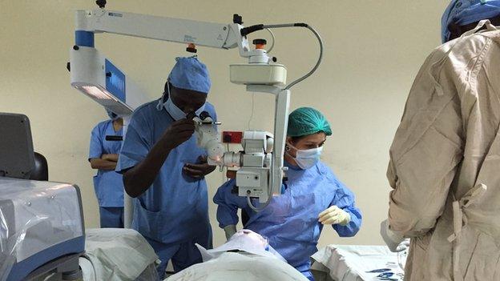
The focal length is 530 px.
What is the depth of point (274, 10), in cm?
400.5
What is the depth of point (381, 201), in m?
4.01
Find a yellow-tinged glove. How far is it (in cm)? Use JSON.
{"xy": [334, 216], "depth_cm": 256.6}
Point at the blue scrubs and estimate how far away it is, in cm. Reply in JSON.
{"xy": [107, 178], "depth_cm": 373.2}
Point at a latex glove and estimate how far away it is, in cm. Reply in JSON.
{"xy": [393, 238], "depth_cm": 203.2}
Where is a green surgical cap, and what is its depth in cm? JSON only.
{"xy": [307, 122], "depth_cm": 266.8}
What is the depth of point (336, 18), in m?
3.97
